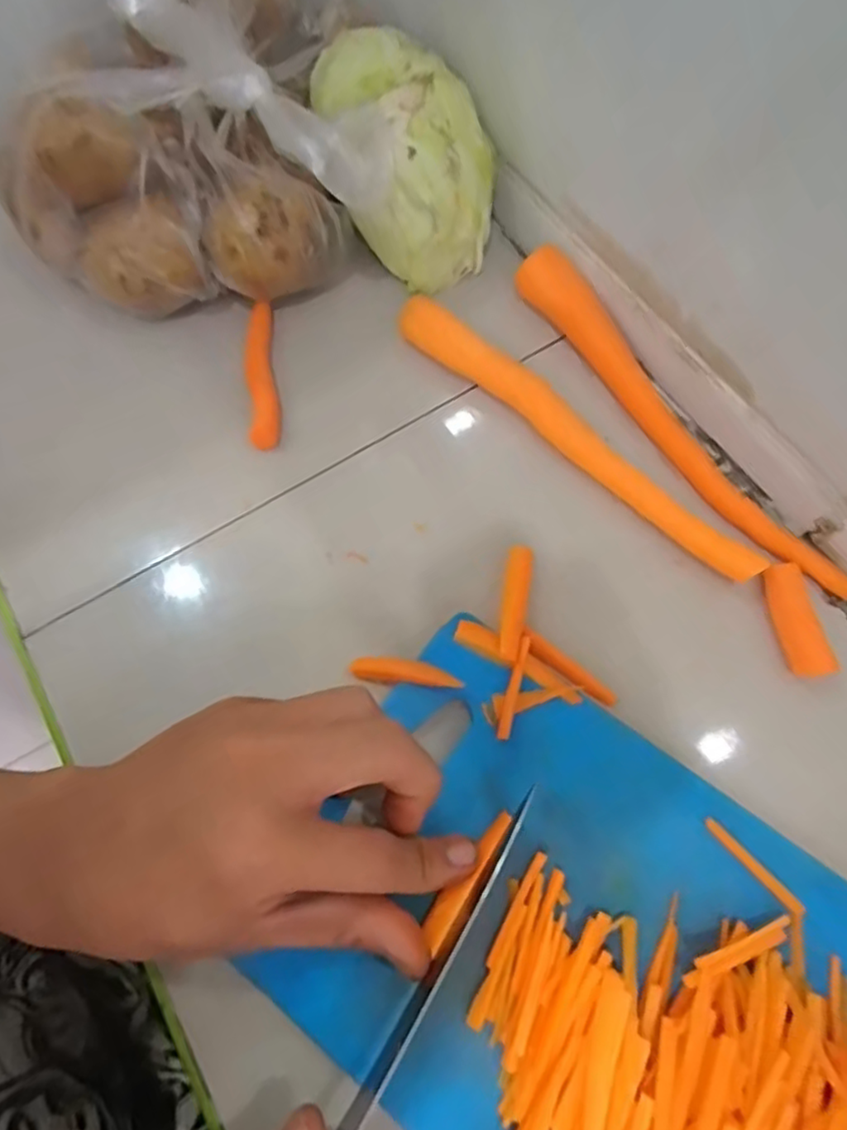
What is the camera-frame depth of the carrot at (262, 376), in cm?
30.4
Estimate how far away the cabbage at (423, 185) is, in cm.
30.3
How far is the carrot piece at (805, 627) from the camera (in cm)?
25.1
